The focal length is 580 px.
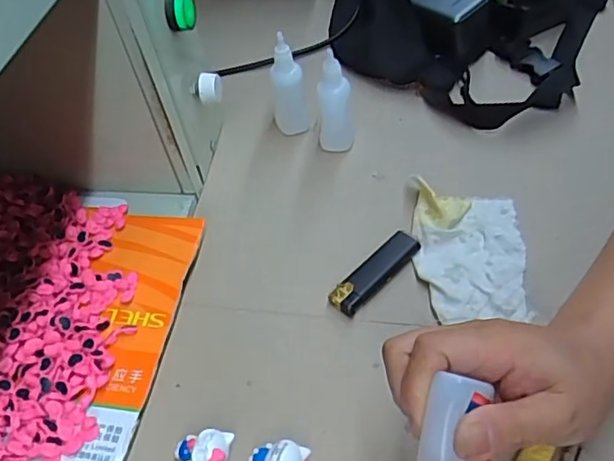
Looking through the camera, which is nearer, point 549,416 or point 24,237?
point 549,416

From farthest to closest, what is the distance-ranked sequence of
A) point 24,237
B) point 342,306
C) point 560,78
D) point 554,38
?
point 554,38 > point 560,78 > point 24,237 > point 342,306

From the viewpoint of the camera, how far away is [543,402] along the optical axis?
10.16 inches

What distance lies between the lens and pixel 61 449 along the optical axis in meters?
0.352

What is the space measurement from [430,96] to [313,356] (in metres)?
0.295

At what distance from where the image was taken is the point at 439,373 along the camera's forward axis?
0.257 metres

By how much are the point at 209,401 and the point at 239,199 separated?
192 mm

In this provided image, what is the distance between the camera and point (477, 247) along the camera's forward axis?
17.38 inches

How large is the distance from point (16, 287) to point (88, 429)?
130mm

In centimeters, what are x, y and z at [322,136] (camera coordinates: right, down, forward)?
(1.4, -8.5, 52.0)

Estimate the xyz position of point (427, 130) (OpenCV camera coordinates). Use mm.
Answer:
(112, -93, 540)

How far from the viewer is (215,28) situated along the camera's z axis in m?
0.688

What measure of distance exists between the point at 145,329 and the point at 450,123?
32.5 centimetres

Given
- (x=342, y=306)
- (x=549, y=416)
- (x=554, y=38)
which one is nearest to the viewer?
(x=549, y=416)

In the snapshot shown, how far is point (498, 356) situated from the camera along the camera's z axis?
0.261 m

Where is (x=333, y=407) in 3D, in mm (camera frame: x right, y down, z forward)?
(17, 114, 373)

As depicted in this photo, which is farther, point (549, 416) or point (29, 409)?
point (29, 409)

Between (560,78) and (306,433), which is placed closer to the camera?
(306,433)

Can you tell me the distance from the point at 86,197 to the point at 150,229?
2.94 inches

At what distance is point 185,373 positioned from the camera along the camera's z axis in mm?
391

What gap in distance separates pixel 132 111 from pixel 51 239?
0.124 m

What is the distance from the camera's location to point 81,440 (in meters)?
0.356

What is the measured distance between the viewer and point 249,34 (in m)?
0.691
